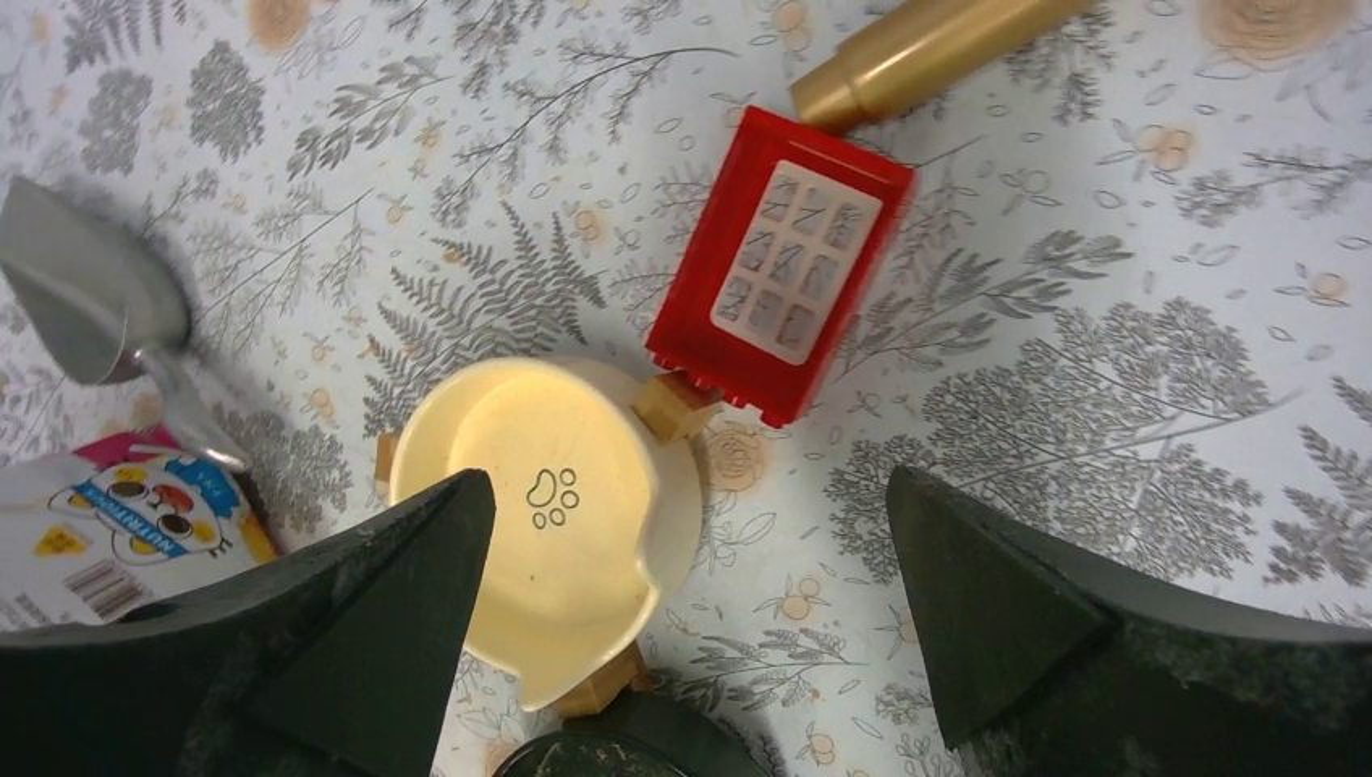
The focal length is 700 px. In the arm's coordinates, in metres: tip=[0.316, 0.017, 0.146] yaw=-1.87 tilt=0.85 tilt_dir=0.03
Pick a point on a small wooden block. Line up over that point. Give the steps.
Small wooden block: at (673, 405)
Going straight down, the gripper lands at: (805, 419)
Offset right in the image ≈ -0.044 m
Offset up in the image ≈ 0.005 m
Image right, in the arm's axes = (cos(yaw), sin(yaw)) = (cos(-1.87), sin(-1.87)) = (-0.295, -0.956)
Image up, in the arm's axes = (-sin(yaw), cos(yaw)) = (0.956, -0.295)
Move = offset right · image right + offset up · image up = -0.044 · (-0.295, -0.956) + 0.005 · (0.956, -0.295) = (0.018, 0.041) m
Target = tip + move = (0.316, 0.017) + (0.018, 0.041) = (0.334, 0.058) m
Length of the move = √(0.018² + 0.041²) = 0.045 m
Lined up already (within 0.02 m)? 0.045 ≥ 0.02, so no
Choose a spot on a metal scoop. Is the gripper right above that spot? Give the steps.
Metal scoop: at (97, 292)
Going straight down, the gripper lands at: (805, 419)
Offset right in the image ≈ -0.397 m
Offset up in the image ≈ 0.059 m
Image right, in the arm's axes = (cos(yaw), sin(yaw)) = (cos(-1.87), sin(-1.87)) = (-0.295, -0.956)
Image up, in the arm's axes = (-sin(yaw), cos(yaw)) = (0.956, -0.295)
Move = offset right · image right + offset up · image up = -0.397 · (-0.295, -0.956) + 0.059 · (0.956, -0.295) = (0.174, 0.362) m
Target = tip + move = (0.316, 0.017) + (0.174, 0.362) = (0.490, 0.379) m
Length of the move = √(0.174² + 0.362²) = 0.402 m
Lined up (within 0.02 m)? 0.402 ≥ 0.02, so no
